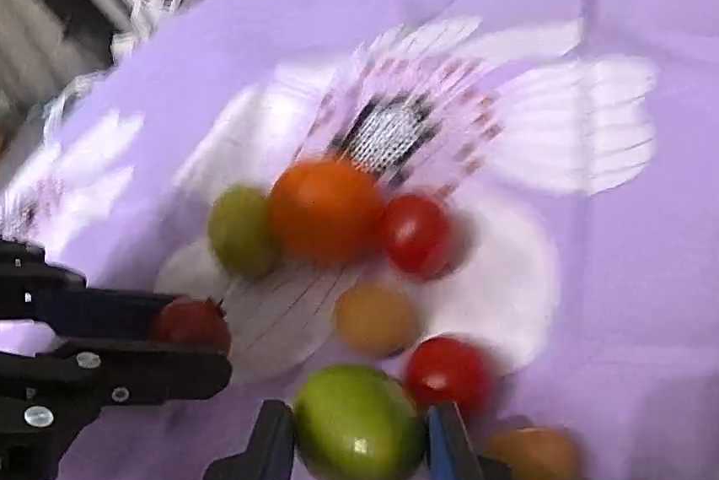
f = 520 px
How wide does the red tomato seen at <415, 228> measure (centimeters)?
Around 2.7 cm across.
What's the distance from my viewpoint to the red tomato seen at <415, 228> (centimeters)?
About 18.7 cm from the camera.
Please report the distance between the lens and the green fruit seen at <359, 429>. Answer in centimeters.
Approximately 11.3 cm.
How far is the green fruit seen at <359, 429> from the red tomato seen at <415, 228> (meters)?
0.093 m or so.
